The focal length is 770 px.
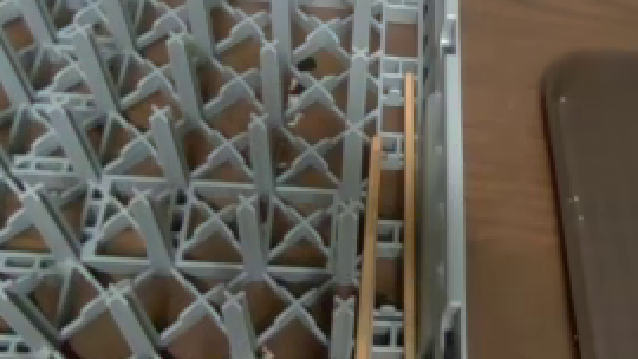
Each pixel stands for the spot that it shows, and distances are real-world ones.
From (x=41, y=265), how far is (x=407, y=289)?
0.691 feet

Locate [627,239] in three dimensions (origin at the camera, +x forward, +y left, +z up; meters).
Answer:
(0.492, -0.208, -0.041)

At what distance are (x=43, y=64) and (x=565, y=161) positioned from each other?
1.179ft

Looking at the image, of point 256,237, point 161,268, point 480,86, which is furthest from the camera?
point 480,86

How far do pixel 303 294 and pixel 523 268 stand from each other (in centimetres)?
14.1

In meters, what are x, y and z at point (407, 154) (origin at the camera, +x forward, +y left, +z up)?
(0.507, -0.060, 0.016)

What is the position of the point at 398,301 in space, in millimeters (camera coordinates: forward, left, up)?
(466, -49, -74)

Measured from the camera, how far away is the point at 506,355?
1.496ft

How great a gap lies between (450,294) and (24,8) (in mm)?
342

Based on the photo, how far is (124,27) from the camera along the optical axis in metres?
0.54

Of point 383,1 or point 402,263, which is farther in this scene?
point 383,1

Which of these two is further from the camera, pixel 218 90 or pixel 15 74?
pixel 218 90

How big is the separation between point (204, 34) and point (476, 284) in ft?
0.83

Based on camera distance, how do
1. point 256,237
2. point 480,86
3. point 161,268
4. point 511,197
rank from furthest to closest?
point 480,86
point 511,197
point 161,268
point 256,237

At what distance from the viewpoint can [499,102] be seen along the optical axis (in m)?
0.55

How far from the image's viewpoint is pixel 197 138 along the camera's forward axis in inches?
20.61

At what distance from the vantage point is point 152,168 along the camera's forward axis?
50.9 cm

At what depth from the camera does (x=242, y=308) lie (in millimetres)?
397

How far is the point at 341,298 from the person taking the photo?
18.43 inches

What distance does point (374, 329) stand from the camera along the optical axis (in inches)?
17.76

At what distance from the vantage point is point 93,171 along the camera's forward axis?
491mm

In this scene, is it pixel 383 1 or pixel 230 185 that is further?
pixel 383 1

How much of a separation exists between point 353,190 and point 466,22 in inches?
7.39
